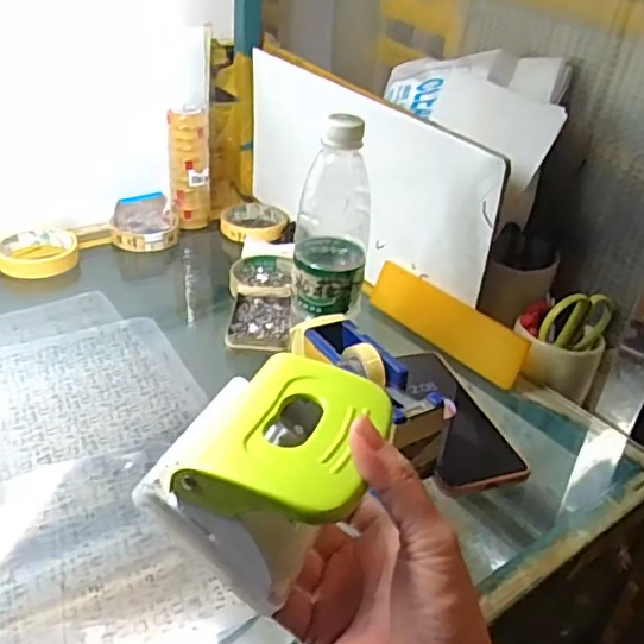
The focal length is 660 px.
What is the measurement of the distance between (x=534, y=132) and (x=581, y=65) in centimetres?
8.3

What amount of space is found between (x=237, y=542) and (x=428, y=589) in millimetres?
81

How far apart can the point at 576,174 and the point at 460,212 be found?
0.467 feet

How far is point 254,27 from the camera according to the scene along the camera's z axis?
2.725ft

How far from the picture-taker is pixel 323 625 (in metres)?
0.301

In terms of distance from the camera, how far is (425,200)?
0.667m

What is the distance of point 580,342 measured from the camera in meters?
0.674

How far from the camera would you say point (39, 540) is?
1.409 ft

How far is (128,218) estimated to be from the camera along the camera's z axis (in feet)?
2.660

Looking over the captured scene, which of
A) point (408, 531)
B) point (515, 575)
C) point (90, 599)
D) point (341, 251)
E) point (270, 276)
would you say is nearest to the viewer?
point (408, 531)

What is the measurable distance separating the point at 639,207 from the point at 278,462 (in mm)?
483

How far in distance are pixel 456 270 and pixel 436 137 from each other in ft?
0.424

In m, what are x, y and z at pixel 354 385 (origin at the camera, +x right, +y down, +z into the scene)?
(0.016, 0.031, 0.322)

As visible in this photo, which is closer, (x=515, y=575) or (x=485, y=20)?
(x=515, y=575)

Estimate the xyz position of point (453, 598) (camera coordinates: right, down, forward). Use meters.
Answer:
(0.051, 0.108, 0.259)

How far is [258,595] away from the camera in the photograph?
280mm

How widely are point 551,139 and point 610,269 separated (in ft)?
0.460

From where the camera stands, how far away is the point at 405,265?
0.712 m

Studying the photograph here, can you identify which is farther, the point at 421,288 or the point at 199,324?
the point at 199,324

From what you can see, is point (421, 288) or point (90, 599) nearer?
point (90, 599)

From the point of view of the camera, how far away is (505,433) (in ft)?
2.218

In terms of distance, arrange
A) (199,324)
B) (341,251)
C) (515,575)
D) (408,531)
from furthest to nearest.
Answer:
(199,324) > (341,251) > (515,575) > (408,531)

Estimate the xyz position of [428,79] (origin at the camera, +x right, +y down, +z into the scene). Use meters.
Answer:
(0.119, -0.273, 0.742)
